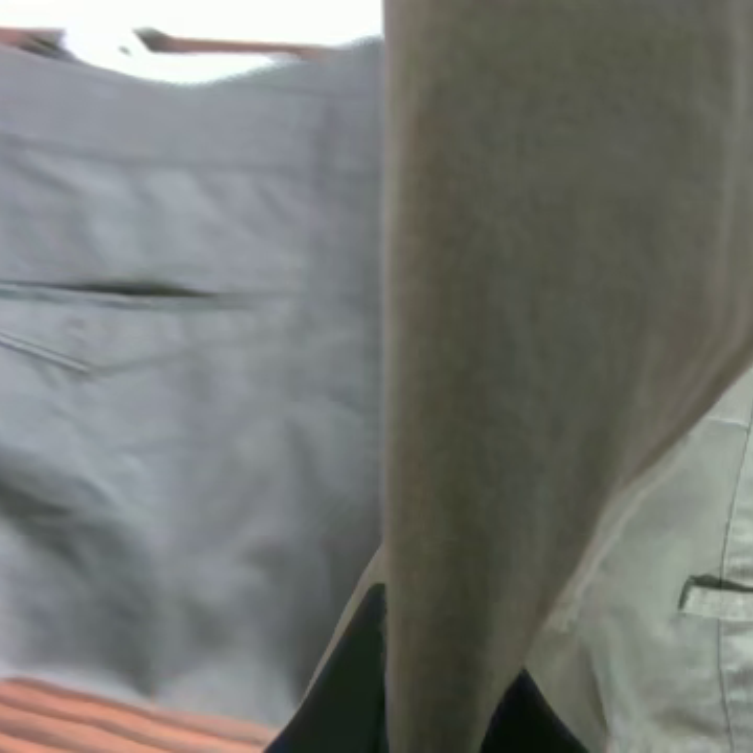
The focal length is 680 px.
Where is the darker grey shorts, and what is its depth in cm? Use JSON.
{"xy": [90, 511], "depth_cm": 26.2}
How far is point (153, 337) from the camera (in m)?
0.27
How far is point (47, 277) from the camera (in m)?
0.28
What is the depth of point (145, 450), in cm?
26.5
